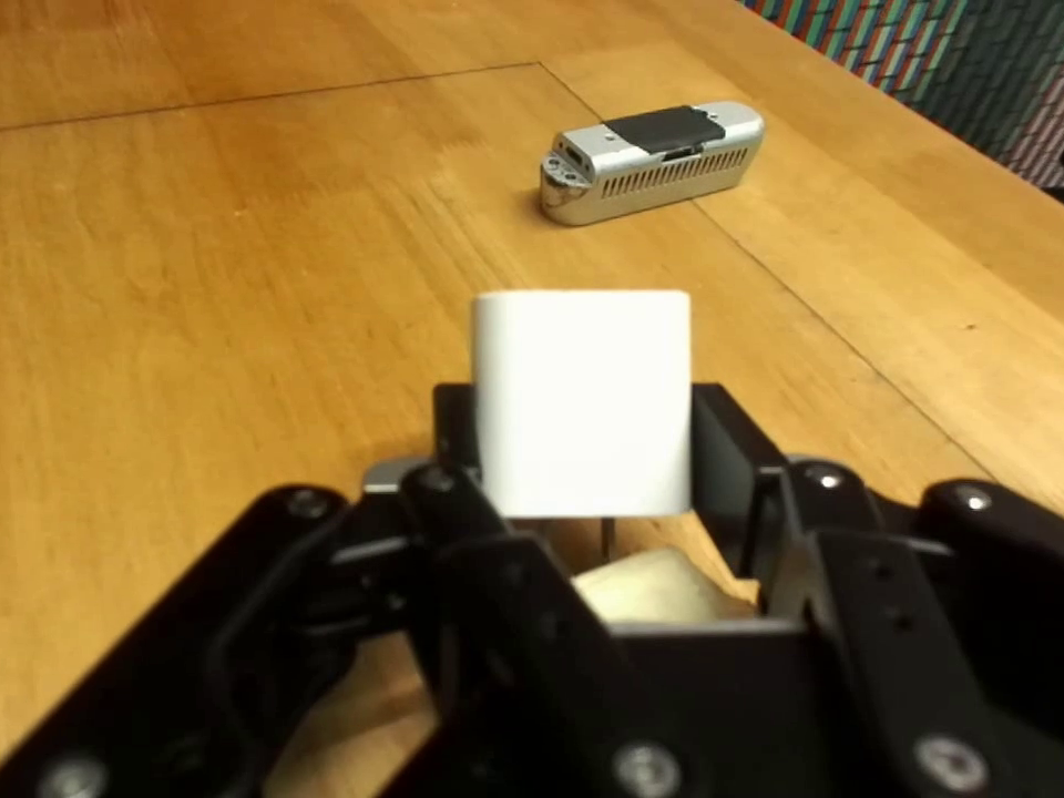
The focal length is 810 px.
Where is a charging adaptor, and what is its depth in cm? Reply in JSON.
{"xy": [583, 405], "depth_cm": 15.0}
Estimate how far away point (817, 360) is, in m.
0.237
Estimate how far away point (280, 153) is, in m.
0.292
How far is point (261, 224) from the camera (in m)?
0.261
